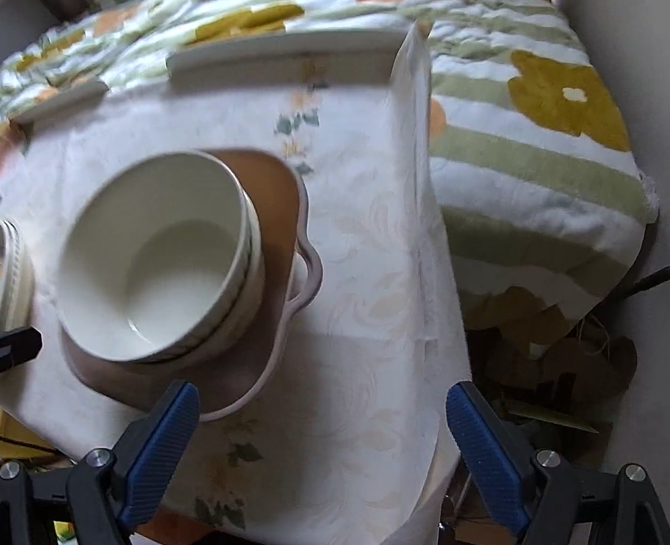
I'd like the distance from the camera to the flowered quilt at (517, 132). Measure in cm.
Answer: 44.1 cm
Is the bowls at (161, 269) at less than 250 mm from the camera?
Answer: yes
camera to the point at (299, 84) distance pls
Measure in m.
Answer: 0.279 m
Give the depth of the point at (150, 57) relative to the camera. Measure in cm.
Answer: 65.7 cm
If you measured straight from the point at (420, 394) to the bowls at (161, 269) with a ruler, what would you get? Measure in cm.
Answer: 16.0 cm
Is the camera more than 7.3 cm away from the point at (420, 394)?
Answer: yes
